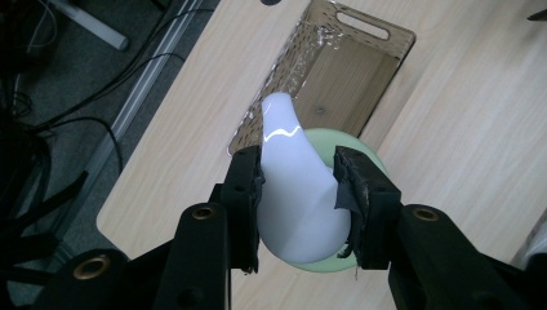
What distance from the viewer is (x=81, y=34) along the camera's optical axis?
1.402 meters

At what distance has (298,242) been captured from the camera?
0.093 m

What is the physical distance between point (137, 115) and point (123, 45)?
33.7cm

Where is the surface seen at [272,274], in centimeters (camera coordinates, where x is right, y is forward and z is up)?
(-0.1, 45.1, -19.2)

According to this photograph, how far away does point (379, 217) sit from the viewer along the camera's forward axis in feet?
0.252

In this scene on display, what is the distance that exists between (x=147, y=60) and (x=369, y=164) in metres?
1.414

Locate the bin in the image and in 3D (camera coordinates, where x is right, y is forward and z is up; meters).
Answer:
[334, 71], at (0.099, 0.453, 0.135)

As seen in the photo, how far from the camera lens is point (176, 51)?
49.51 inches

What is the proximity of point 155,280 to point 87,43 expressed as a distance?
1.710 meters

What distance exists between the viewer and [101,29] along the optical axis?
1.324 m

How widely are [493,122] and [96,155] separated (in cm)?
147.0

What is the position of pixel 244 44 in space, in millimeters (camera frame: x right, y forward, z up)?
(-52, 498, 197)

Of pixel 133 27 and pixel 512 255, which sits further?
pixel 133 27

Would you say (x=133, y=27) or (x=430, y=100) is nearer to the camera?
(x=430, y=100)

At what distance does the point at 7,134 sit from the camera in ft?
4.222

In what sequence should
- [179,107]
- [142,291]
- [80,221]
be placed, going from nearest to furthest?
[142,291] < [179,107] < [80,221]

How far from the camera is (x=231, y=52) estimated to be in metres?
0.503

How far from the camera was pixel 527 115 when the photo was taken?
38.3 centimetres
